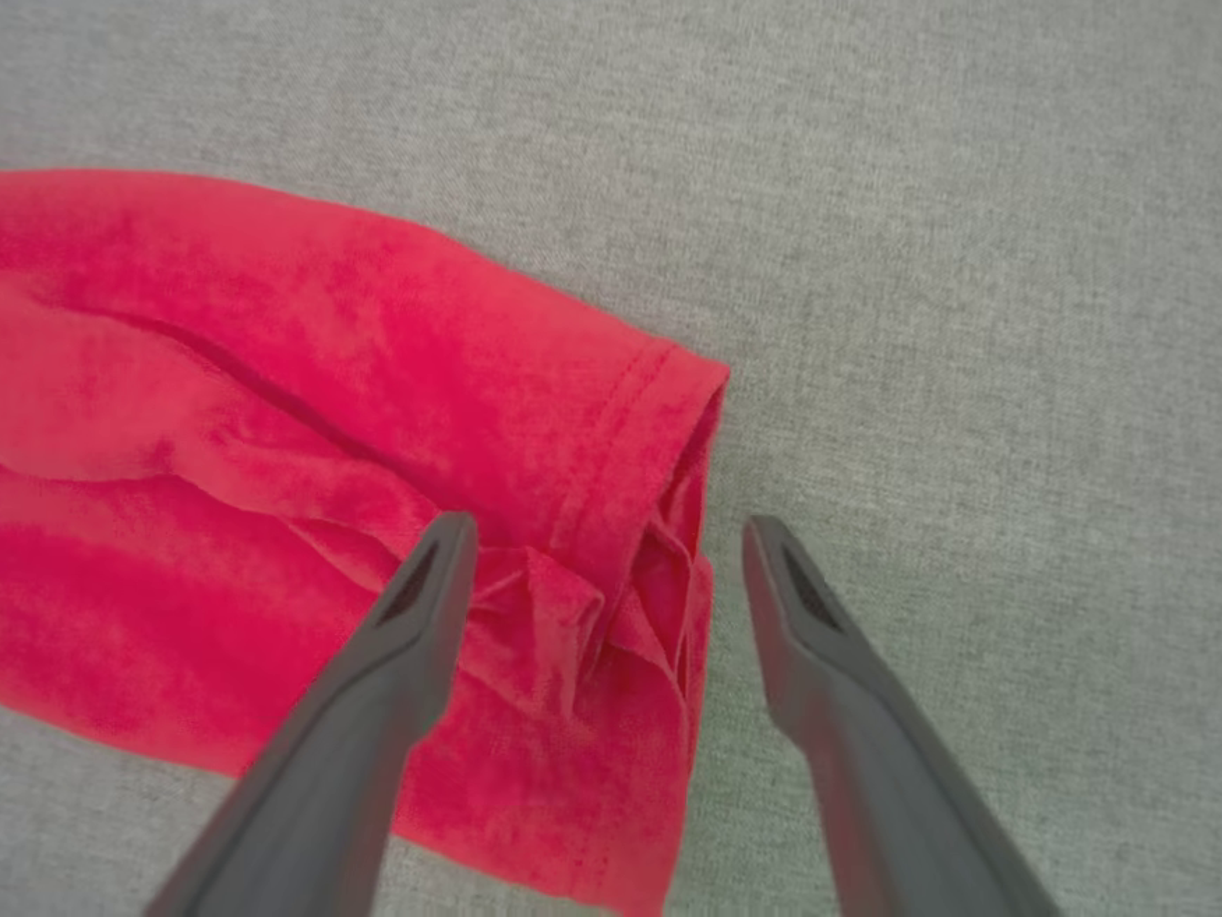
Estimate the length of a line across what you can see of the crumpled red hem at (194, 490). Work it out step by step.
Physical size ≈ 12.1 cm
Edges: (115, 746), (287, 194)
Size in pixels = √((287 - 115)² + (746 - 194)²) = 578 px
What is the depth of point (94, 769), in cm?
14.5
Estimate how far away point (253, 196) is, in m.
0.143
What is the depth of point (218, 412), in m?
0.131
